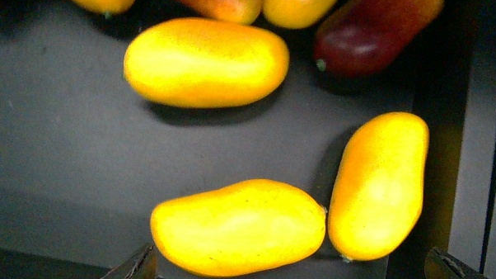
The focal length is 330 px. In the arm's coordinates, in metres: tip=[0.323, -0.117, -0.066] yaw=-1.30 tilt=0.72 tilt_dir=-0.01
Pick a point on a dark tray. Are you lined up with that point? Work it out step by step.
Dark tray: at (74, 163)
Spot straight below the gripper: (234, 246)
Error right in the picture ~ -0.114 m
Error up in the picture ~ 0.058 m
Picture right, in the arm's axes = (cos(yaw), sin(yaw)) = (cos(-1.30), sin(-1.30)) = (0.267, -0.964)
Picture up, in the arm's axes = (-sin(yaw), cos(yaw)) = (0.964, 0.267)
Move = error right * picture right + error up * picture up = -0.114 * (0.267, -0.964) + 0.058 * (0.964, 0.267) = (0.025, 0.125) m
Target = tip + move = (0.323, -0.117) + (0.025, 0.125) = (0.348, 0.008) m
Distance to move = sqrt(0.025**2 + 0.125**2) = 0.127 m
Lined up (within 0.02 m)? 0.127 >= 0.02, so no
